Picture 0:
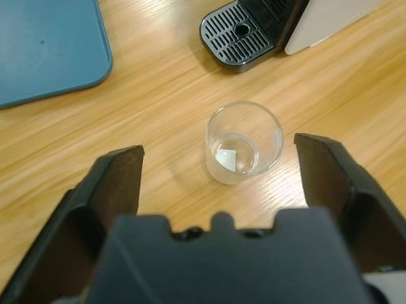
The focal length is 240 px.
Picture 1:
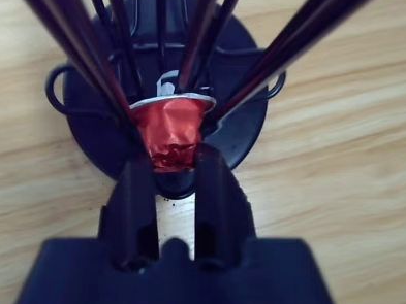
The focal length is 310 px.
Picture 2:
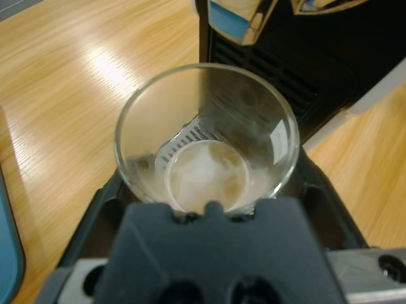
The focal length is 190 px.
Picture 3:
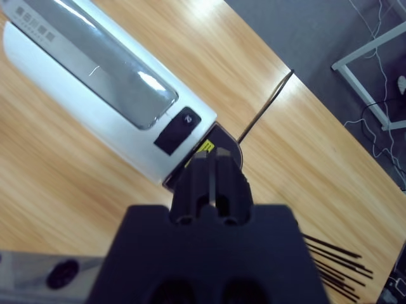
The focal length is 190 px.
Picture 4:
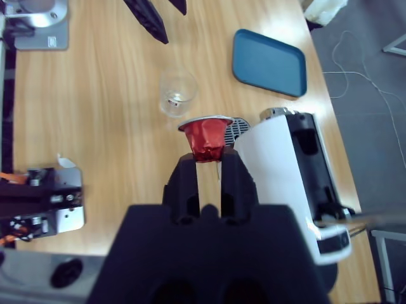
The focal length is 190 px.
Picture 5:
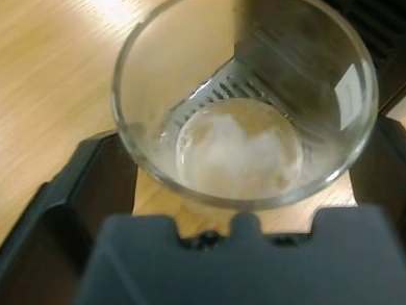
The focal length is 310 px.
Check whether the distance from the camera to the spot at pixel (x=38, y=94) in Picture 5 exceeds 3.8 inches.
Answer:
yes
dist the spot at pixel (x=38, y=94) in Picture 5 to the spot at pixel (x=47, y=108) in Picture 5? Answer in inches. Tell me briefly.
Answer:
Close to 0.5 inches.
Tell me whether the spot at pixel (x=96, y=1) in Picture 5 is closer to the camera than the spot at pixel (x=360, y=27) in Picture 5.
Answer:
no
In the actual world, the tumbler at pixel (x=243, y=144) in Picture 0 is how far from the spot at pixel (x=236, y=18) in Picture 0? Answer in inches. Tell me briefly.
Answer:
roughly 6.4 inches
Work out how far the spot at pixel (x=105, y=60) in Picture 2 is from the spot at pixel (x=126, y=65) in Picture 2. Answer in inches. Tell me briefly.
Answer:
Looks like 1.1 inches.
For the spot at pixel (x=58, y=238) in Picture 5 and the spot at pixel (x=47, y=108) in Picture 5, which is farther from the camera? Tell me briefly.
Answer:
The more distant is the spot at pixel (x=47, y=108) in Picture 5.
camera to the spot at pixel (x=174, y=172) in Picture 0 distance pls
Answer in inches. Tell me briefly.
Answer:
The spot at pixel (x=174, y=172) in Picture 0 sits about 11.2 inches away.
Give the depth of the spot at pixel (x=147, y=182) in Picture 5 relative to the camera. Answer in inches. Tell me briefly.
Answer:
It's about 7.4 inches away.
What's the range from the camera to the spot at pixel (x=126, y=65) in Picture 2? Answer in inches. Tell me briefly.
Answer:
Roughly 9.0 inches.
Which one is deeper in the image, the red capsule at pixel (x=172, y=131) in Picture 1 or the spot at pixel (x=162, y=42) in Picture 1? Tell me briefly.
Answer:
Probably the spot at pixel (x=162, y=42) in Picture 1.
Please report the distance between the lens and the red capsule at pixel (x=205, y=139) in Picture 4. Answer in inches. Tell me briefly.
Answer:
Estimated at 4.3 inches.
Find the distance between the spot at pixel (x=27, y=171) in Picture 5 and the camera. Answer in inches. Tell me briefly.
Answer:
Approximately 7.7 inches.
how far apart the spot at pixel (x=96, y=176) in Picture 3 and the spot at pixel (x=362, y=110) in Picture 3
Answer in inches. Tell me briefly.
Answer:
My estimate is 76.9 inches.
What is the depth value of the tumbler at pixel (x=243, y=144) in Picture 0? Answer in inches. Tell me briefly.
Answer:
11.7 inches from the camera.
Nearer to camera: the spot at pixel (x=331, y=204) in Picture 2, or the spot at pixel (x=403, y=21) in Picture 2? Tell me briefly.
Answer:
The spot at pixel (x=403, y=21) in Picture 2, by the look of it.
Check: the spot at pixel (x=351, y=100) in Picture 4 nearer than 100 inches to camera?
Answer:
yes
